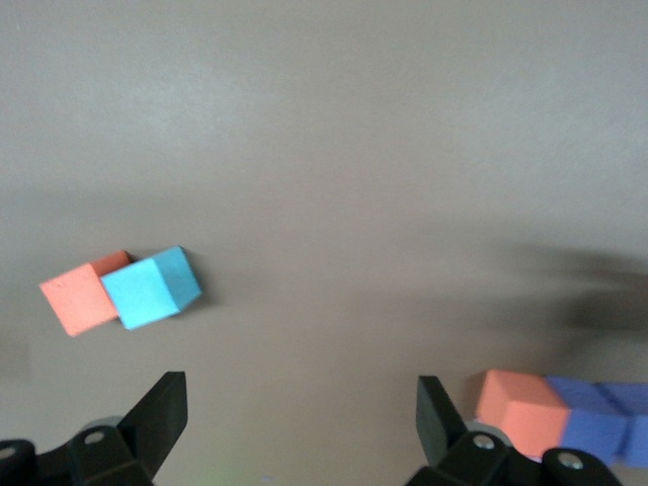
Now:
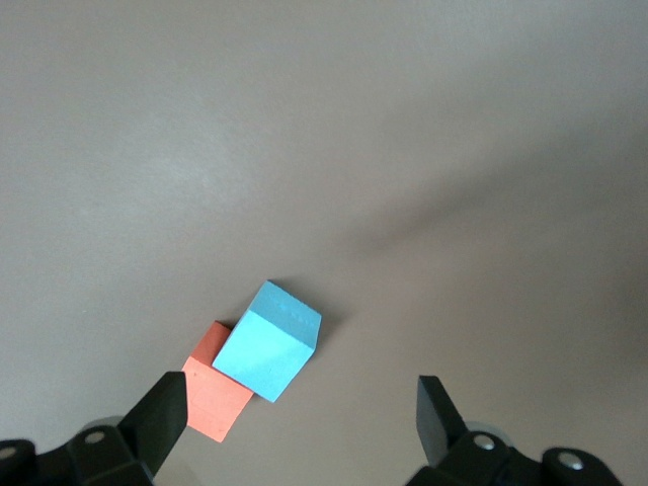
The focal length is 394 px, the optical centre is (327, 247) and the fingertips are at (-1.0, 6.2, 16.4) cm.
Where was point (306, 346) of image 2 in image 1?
[174, 305]
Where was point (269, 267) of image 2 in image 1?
[186, 239]
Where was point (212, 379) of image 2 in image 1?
[94, 287]
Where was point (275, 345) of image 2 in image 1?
[154, 292]
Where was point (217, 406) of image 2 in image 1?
[84, 307]
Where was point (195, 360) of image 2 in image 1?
[91, 268]
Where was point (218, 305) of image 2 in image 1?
[132, 240]
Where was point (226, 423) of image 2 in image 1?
[82, 324]
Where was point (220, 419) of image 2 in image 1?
[79, 318]
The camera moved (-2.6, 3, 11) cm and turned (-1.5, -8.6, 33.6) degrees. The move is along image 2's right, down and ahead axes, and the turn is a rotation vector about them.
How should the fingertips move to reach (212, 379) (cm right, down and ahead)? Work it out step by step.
Match in image 1: (94, 287)
Lens distortion: small
With the camera's turn undone = (94, 287) rotated by (1.5, 8.6, -33.6) degrees = (218, 372)
Disparity in y = 372 − 379 = -7 px, too small to triangulate
Depth by eye ≈ 31.4 cm
Right of the camera = (x − centre x) × depth ÷ focal length = (212 − 327) × 31.4 ÷ 394 = -9.2 cm
Down from the camera = (y − centre y) × depth ÷ focal length = (379 − 247) × 31.4 ÷ 394 = 10.5 cm
From the fingertips = (right, down, depth) − fingertips = (-9.2, 10.5, 31.4) − (-1.0, 6.2, 16.4) = (-8.2, 4.3, 15.0) cm
Between the fingers? no
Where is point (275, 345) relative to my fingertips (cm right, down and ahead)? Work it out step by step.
Match in image 1: (154, 292)
Lens distortion: small, but there's too little parallax to triangulate reliably
Depth by eye ≈ 30.0 cm
Right of the camera = (x − centre x) × depth ÷ focal length = (275 − 327) × 30.0 ÷ 394 = -4.0 cm
Down from the camera = (y − centre y) × depth ÷ focal length = (345 − 247) × 30.0 ÷ 394 = 7.5 cm
From the fingertips = (right, down, depth) − fingertips = (-4.0, 7.5, 30.0) − (-1.0, 6.2, 16.4) = (-3.0, 1.3, 13.6) cm
Between the fingers? no
